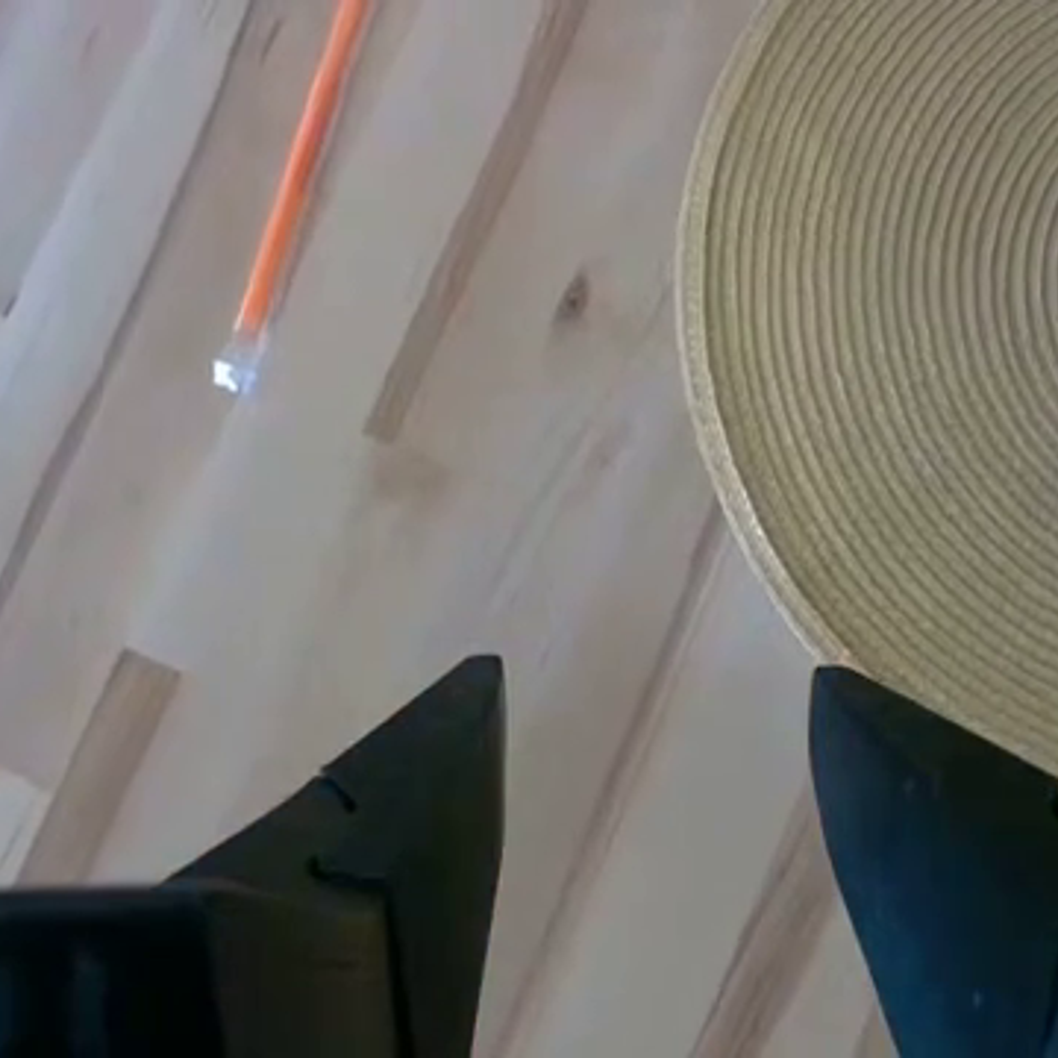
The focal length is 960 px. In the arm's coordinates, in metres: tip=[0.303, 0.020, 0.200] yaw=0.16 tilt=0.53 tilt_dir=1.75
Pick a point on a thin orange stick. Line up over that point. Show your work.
Thin orange stick: at (301, 177)
Where the gripper would land: (627, 711)
Offset right in the picture ≈ -0.108 m
Offset up in the picture ≈ 0.178 m
Picture right, in the arm's axes = (cos(yaw), sin(yaw)) = (cos(0.16), sin(0.16)) = (0.987, 0.159)
Picture up, in the arm's axes = (-sin(yaw), cos(yaw)) = (-0.159, 0.987)
Move = offset right * picture right + offset up * picture up = -0.108 * (0.987, 0.159) + 0.178 * (-0.159, 0.987) = (-0.135, 0.159) m
Target = tip + move = (0.303, 0.020) + (-0.135, 0.159) = (0.168, 0.179) m
Distance to move = sqrt((-0.135)^2 + 0.159^2) = 0.209 m
Already lined up (within 0.02 m)? 0.209 >= 0.02, so no
